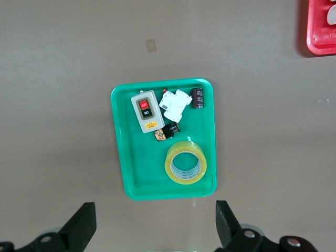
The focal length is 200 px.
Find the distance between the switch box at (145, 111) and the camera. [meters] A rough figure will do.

0.50 meters

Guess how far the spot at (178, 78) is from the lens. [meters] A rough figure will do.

0.53 meters

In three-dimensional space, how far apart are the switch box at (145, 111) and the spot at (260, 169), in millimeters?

370 millimeters

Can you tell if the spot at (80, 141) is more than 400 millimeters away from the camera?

yes

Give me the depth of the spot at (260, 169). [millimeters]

588 millimeters

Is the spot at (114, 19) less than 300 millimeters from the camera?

no

